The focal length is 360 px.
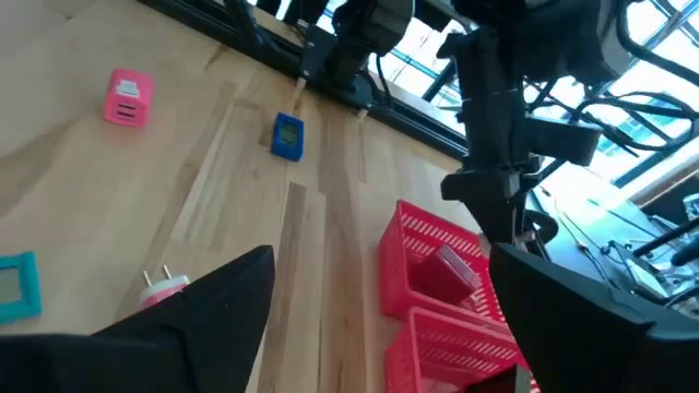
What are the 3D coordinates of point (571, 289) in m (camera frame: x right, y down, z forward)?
(0.046, 0.020, 0.074)

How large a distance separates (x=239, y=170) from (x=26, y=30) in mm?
238

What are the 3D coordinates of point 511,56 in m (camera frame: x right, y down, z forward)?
(0.128, -0.115, 0.289)

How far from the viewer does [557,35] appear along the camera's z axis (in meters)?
0.258

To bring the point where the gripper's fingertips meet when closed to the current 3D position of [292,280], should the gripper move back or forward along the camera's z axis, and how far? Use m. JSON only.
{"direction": "forward", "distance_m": 0.202}

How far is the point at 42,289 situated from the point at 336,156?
0.326 m

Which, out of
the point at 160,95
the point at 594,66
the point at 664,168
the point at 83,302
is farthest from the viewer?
the point at 664,168

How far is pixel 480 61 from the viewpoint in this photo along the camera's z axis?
1.009ft

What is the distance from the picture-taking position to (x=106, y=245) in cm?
24.9

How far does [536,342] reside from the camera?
85mm

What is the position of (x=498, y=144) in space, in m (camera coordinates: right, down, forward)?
(0.127, -0.046, 0.313)

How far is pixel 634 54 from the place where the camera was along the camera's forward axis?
0.258 metres

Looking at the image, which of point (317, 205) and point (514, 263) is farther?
point (317, 205)

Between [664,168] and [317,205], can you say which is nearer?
[317,205]

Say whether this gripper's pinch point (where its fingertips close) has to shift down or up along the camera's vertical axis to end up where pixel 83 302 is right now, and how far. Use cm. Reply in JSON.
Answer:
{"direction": "down", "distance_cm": 4.9}

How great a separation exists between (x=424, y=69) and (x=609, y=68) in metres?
2.898

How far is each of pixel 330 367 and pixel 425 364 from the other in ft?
0.323

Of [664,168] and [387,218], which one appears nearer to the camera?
[387,218]

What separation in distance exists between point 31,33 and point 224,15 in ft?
0.776

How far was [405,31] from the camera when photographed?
486 millimetres

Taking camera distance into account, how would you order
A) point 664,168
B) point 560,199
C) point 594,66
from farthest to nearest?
point 664,168
point 560,199
point 594,66

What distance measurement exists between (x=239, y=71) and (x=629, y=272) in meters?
3.866

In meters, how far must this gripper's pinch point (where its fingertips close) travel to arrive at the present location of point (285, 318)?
0.204

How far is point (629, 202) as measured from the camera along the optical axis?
4.292 metres

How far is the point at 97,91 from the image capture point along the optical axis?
332 mm

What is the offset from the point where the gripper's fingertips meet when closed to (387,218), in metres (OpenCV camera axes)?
(0.029, 0.010, 0.331)

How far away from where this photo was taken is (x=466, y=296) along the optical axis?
35.8cm
